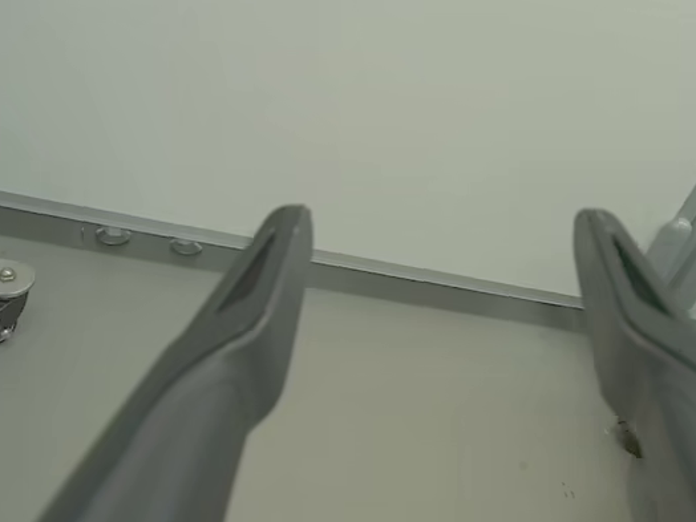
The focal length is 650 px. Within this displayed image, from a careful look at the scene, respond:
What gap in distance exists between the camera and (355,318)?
84.9cm

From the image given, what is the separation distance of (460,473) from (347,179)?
342mm

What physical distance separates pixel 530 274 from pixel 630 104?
0.259 m

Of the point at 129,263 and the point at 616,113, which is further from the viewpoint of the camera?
the point at 129,263

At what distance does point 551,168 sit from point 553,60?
0.448ft

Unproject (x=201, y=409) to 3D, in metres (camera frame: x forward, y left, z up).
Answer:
(0.076, 0.016, -0.016)

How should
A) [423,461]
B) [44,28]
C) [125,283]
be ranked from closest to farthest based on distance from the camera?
[44,28] < [423,461] < [125,283]

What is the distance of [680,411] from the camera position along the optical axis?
71mm

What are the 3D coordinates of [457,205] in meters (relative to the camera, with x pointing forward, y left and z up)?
(0.770, -0.132, 0.067)

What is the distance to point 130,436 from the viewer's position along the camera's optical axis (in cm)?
7.1

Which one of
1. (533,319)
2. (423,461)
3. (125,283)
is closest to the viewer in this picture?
(423,461)

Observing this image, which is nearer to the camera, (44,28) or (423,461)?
(44,28)

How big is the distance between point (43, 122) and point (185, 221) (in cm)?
17.9

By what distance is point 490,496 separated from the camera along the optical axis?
2.280 feet

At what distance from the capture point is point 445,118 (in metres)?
0.695

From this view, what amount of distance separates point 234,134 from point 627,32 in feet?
1.410

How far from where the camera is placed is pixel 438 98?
68.0 cm

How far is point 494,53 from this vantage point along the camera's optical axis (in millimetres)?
648

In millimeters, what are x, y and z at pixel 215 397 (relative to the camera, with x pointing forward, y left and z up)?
(78, 15, -15)

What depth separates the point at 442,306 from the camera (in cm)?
90.5

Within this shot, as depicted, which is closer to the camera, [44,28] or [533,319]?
[44,28]

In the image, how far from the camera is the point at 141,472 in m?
0.068

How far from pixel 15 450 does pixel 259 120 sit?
0.379m
